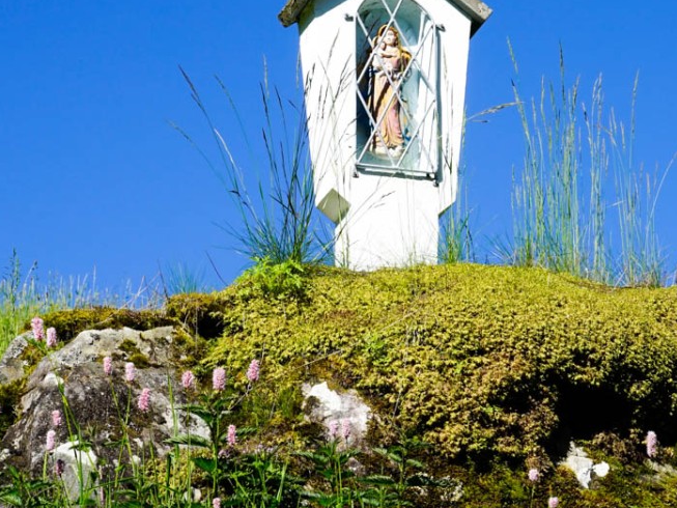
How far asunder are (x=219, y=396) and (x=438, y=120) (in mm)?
3688

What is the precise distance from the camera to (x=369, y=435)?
4.52 m

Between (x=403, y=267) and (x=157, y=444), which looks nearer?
(x=157, y=444)

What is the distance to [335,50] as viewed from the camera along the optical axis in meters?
7.25

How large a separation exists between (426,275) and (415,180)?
173 centimetres

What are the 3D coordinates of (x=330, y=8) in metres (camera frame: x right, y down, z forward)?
(-0.05, -1.61, 7.29)

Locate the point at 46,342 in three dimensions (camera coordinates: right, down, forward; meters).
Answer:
(-1.29, 0.39, 4.95)

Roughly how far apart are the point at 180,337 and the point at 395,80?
3.02 metres

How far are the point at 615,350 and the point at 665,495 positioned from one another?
699 mm

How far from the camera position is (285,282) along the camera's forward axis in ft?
17.4

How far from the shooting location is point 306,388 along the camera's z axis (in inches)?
186

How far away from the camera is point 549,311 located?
16.8 ft

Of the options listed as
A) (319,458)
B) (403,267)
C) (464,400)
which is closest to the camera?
(319,458)

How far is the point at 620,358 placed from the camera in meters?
5.02

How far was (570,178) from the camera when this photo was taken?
23.2 ft

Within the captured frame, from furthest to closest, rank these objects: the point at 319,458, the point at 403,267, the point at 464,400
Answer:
the point at 403,267, the point at 464,400, the point at 319,458

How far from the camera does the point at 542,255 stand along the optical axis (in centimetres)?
683

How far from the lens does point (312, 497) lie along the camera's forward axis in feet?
12.9

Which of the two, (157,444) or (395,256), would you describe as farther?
(395,256)

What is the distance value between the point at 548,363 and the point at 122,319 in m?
1.94

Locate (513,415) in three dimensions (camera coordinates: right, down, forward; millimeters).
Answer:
(749, 688, 4692)

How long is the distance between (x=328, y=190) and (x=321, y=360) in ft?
6.67
